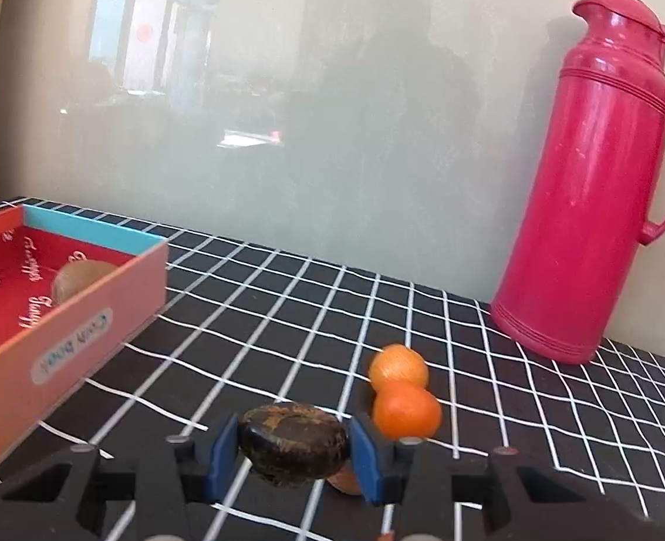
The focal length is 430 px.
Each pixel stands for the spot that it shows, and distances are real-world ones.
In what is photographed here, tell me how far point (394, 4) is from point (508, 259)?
0.320 m

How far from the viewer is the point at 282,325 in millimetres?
343

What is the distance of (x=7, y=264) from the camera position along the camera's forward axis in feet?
1.026

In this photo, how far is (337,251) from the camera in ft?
1.713

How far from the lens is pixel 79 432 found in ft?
0.618

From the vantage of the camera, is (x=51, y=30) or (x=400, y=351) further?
(x=51, y=30)

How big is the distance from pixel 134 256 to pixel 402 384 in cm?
22.0

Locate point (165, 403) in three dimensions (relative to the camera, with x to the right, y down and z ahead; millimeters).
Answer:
(-95, 75, 228)

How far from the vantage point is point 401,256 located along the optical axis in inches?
20.12

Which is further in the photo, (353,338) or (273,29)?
(273,29)

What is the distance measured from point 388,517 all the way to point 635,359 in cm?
41.9

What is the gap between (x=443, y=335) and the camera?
38.4 centimetres

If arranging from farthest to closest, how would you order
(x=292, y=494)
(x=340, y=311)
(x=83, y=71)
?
(x=83, y=71)
(x=340, y=311)
(x=292, y=494)

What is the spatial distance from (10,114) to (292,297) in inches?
22.55

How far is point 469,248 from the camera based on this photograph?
493 millimetres

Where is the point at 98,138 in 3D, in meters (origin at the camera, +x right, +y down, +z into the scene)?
(-0.318, -0.192, 0.527)

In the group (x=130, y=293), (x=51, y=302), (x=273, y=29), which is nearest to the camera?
(x=130, y=293)

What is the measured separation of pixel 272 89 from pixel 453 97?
205mm

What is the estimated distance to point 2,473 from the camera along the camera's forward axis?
14.7 cm

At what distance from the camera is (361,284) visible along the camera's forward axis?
0.450 meters

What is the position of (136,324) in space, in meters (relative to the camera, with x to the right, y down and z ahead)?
(-0.138, 0.036, 0.285)

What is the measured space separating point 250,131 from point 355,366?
12.61 inches
